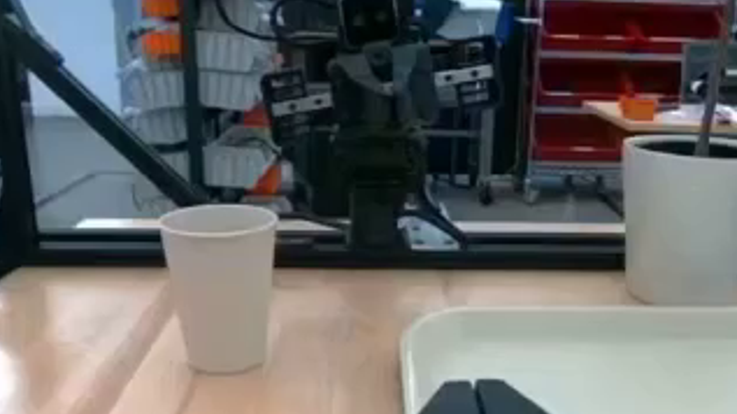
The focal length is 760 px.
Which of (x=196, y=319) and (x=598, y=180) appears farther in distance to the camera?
(x=598, y=180)

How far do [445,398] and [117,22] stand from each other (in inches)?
217.38

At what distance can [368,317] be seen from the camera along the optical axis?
0.621 meters

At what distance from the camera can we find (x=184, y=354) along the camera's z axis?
1.803ft

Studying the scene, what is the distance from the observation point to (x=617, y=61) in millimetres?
3953

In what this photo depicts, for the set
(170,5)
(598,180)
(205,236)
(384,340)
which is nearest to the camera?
(205,236)

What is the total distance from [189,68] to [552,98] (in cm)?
208.5

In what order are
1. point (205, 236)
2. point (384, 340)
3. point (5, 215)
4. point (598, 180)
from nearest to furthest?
point (205, 236), point (384, 340), point (5, 215), point (598, 180)

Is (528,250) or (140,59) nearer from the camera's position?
(528,250)

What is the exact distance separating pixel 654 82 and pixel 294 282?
11.969 ft

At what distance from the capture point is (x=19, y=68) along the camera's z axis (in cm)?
72.5

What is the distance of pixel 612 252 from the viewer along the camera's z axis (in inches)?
29.14

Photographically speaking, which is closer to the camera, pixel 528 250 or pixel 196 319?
pixel 196 319

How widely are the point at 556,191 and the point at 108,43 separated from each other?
312.9 centimetres

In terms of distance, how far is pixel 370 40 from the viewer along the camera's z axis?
59.3cm

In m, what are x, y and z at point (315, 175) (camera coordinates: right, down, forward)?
(-0.051, -0.029, 0.748)

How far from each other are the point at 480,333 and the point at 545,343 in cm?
5.0

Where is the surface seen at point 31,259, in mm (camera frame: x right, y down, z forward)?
(-327, 52, 743)

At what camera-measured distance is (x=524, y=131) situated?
4.139 m

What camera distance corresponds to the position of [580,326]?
570mm

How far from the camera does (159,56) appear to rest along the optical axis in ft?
9.070

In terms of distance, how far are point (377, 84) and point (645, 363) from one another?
27.8cm

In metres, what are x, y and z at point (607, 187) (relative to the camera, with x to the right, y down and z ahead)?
(1.360, -0.107, 4.254)
